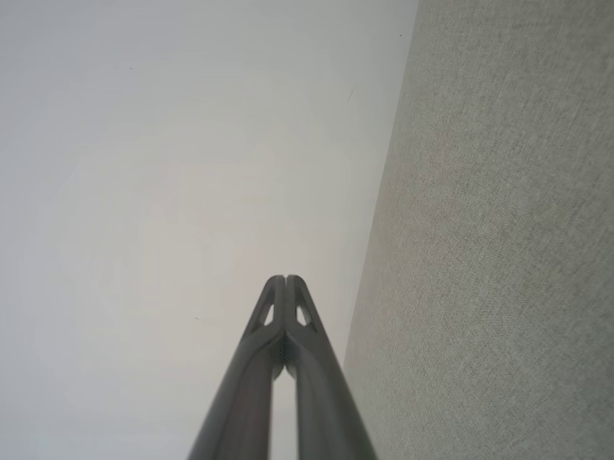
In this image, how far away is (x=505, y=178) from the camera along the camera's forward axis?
0.564 feet

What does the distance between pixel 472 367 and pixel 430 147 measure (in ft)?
0.510

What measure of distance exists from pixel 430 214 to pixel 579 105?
113 millimetres

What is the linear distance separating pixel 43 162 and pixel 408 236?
522 mm

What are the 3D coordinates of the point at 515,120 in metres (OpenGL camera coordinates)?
(0.104, 0.055, -0.169)

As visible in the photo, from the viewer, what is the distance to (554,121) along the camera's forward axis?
0.147m

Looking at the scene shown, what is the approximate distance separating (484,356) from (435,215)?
99 mm

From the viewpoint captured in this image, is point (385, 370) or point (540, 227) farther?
point (385, 370)

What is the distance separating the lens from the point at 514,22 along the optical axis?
17.3cm

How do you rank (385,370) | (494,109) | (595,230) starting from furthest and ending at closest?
1. (385,370)
2. (494,109)
3. (595,230)

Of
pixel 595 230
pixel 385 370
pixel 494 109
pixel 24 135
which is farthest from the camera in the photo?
pixel 24 135

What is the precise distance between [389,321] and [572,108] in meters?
0.213

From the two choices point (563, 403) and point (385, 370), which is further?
point (385, 370)

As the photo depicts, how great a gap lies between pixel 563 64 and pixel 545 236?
0.074 metres

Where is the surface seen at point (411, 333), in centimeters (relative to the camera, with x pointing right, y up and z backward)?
(8.5, -8.4, -25.7)

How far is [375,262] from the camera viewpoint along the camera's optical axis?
1.148ft

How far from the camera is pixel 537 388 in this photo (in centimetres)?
14.6

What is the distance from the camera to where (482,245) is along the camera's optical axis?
7.27 inches

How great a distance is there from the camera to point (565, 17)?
0.143 metres

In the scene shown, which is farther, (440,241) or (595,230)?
(440,241)

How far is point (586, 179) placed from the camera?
0.432 ft

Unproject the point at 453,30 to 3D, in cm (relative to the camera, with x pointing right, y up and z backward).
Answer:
(9.9, 13.6, -22.9)

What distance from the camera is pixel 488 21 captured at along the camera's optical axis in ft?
0.630
